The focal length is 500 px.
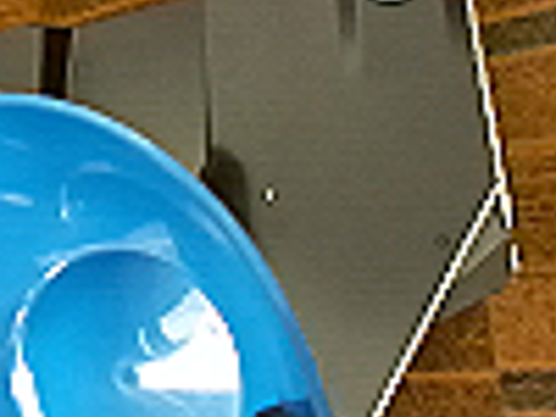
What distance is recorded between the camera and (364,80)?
16.57 inches

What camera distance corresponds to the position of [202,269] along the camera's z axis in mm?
161

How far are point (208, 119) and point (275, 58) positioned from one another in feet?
0.274

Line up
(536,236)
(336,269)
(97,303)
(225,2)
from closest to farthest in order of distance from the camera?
(97,303)
(336,269)
(225,2)
(536,236)

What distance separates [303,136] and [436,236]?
133 mm

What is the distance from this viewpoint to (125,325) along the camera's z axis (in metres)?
0.184

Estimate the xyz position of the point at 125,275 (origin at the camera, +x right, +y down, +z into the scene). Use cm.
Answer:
(-5.7, 2.5, 18.1)

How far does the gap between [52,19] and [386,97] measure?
2.215 ft

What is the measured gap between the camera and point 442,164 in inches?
15.39

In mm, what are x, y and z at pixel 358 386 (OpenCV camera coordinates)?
(57, 128, 369)

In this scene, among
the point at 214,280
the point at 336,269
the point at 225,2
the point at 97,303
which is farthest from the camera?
the point at 225,2

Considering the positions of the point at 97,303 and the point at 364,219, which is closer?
the point at 97,303

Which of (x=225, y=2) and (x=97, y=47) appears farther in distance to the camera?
(x=97, y=47)

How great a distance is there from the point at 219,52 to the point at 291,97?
0.087 meters

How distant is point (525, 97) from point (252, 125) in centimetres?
40.6

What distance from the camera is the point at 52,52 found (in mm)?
561

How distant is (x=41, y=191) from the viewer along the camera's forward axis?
0.530ft

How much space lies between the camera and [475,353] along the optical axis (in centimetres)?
66.4

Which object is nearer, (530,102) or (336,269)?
(336,269)

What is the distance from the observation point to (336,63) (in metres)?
0.430

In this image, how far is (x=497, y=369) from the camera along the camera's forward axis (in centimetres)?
65.8

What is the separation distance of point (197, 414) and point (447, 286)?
0.813ft

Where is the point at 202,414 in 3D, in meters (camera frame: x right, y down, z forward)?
(-0.026, 0.071, 0.172)
